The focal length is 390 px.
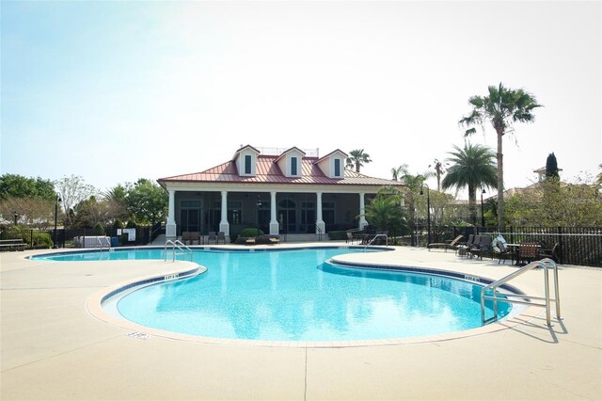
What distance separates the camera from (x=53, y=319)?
5848 mm

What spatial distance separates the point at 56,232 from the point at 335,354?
23.8 meters

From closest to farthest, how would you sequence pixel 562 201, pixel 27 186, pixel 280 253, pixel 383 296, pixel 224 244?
1. pixel 383 296
2. pixel 562 201
3. pixel 280 253
4. pixel 224 244
5. pixel 27 186

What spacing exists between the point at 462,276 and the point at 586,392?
801 centimetres

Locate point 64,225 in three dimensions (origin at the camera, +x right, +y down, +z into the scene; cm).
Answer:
(-1984, 209, 3234)

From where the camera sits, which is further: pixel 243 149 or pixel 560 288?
pixel 243 149

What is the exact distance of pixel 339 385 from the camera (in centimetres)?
343

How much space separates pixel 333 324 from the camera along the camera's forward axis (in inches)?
279

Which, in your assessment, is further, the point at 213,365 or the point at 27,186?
the point at 27,186

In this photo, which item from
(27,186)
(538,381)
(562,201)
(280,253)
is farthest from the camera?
(27,186)

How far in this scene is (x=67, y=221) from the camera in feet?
104

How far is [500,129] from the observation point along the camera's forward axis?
22.6 metres

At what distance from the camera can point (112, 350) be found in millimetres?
4430

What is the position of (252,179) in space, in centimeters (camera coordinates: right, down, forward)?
(-360, -157, 2869)

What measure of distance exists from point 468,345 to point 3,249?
23580mm

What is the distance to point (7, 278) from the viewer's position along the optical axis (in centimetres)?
1037

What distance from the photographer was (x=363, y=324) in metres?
7.11

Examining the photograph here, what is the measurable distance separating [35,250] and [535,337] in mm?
23065

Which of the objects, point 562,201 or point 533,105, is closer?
point 562,201

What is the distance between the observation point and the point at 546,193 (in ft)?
56.4

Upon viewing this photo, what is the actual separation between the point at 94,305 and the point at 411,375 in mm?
5743

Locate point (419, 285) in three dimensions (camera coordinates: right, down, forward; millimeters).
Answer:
(3327, 2399, 10867)

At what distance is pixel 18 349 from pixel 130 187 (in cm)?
4271
